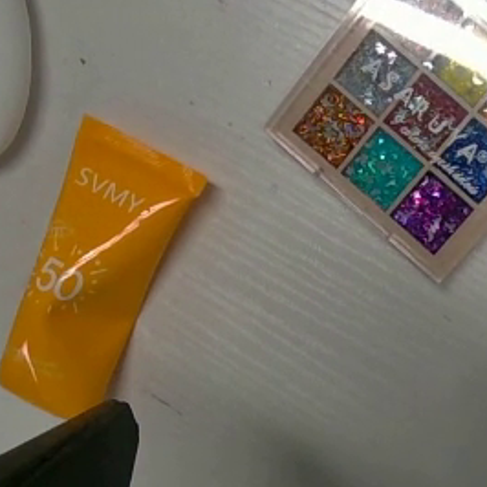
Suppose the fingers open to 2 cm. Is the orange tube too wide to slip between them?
Yes.
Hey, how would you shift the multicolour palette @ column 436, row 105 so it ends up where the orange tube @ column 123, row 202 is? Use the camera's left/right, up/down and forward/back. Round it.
Left: 9 cm, down: 3 cm, forward: 1 cm.
